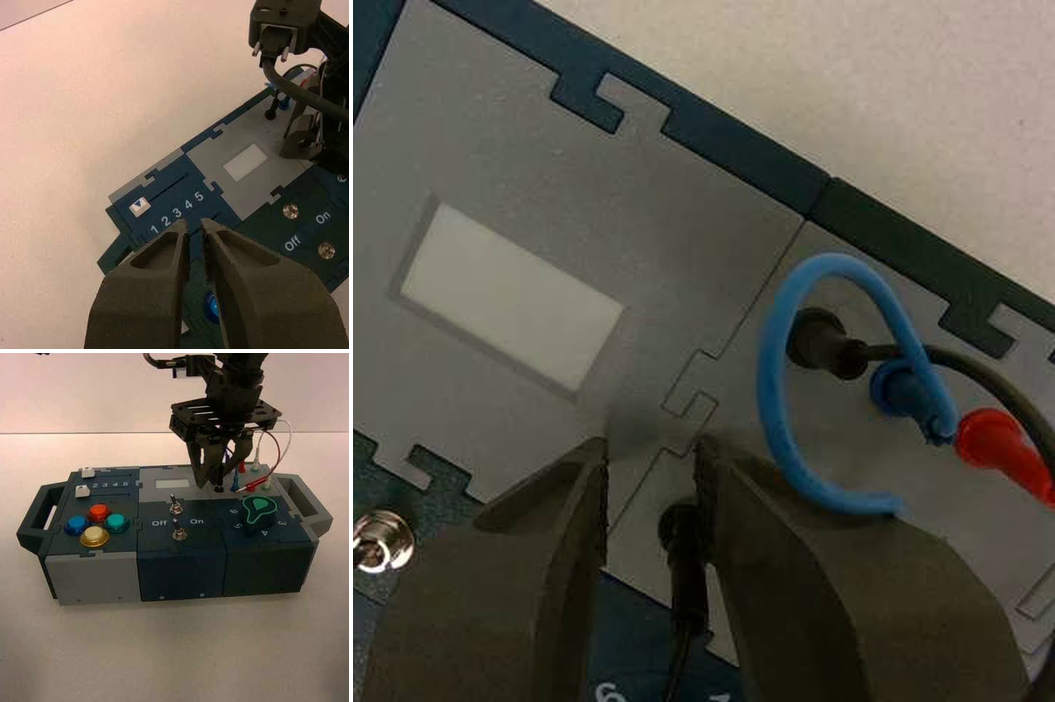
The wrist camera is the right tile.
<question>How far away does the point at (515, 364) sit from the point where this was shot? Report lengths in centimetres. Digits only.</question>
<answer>14.4</answer>
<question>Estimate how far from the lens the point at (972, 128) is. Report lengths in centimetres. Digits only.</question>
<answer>22.1</answer>
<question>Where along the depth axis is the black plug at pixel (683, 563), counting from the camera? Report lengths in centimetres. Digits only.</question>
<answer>14.5</answer>
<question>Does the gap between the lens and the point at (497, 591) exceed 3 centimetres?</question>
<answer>Yep</answer>
